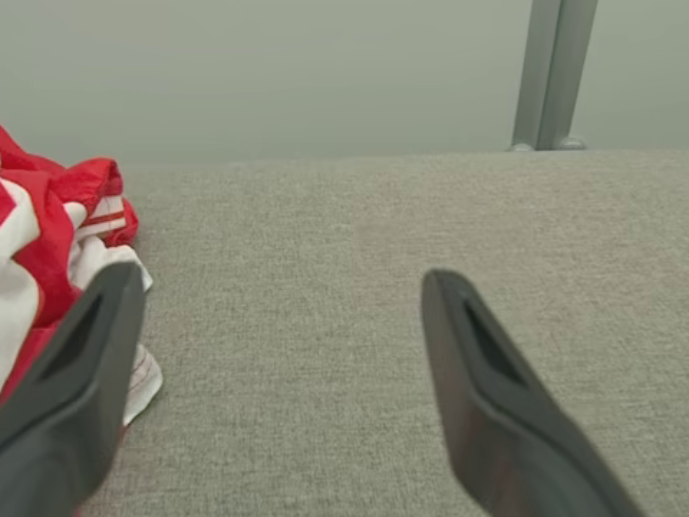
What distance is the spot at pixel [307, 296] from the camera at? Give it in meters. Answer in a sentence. Along the camera's viewing axis, the spot at pixel [307, 296] is 0.311m out.
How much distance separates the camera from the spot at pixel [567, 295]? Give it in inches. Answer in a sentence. From the lens, the spot at pixel [567, 295] is about 12.5in away.
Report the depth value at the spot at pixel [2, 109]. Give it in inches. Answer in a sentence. The z-distance from the camera to the spot at pixel [2, 109] is 24.1in.
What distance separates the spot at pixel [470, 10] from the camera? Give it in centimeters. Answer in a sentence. The camera sees the spot at pixel [470, 10] at a depth of 69.3cm.
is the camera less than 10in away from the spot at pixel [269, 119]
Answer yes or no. no
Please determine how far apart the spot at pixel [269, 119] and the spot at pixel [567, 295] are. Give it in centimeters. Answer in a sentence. The estimated distance from the spot at pixel [567, 295] to the spot at pixel [269, 119] is 44.0cm.
